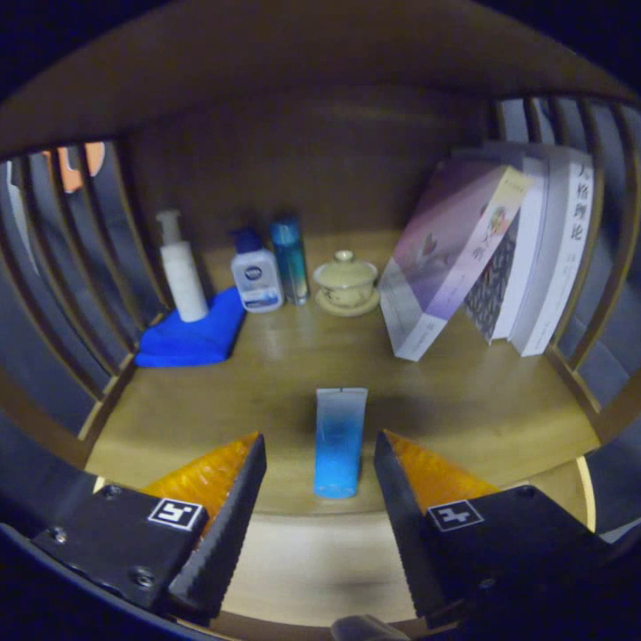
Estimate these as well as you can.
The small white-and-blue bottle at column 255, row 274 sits 0.365 metres from the camera.
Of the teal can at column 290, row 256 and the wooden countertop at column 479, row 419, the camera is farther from the teal can.
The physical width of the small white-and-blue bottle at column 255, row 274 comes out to 0.061 metres.
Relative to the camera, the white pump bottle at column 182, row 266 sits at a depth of 0.348 metres.
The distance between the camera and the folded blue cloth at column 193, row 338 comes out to 0.328 metres.
